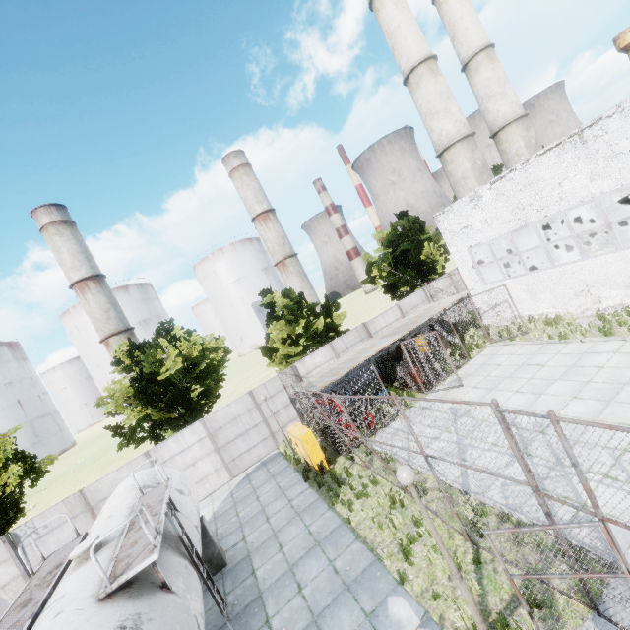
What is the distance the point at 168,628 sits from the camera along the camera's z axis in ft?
16.6

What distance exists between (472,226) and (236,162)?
6114 cm

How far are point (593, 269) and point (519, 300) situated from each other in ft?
12.9

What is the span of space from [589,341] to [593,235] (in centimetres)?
870

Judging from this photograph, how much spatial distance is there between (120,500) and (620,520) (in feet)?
40.4

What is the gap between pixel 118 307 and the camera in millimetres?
57469

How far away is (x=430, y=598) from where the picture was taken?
670cm

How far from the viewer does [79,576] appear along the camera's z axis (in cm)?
608

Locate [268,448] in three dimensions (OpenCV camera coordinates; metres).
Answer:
(-2.68, 7.64, 18.03)

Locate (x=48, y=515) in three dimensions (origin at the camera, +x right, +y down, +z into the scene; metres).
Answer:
(-12.19, 9.17, 14.42)

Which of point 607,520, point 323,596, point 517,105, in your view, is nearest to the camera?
point 607,520

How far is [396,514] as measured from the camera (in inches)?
348

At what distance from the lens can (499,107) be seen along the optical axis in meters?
25.8

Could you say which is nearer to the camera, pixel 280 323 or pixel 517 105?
pixel 280 323

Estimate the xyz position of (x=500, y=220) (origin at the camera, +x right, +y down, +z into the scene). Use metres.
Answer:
(9.79, -5.01, 16.62)

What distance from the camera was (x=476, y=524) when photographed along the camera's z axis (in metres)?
7.79

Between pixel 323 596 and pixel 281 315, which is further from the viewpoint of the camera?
pixel 281 315

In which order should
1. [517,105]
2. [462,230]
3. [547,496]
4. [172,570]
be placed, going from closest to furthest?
[547,496]
[172,570]
[462,230]
[517,105]

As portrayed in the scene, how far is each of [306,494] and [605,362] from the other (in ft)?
39.6

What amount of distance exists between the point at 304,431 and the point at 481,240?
1439 cm

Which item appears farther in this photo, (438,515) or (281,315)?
(281,315)

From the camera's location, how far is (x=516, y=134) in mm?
25734

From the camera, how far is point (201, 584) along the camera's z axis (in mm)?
7184
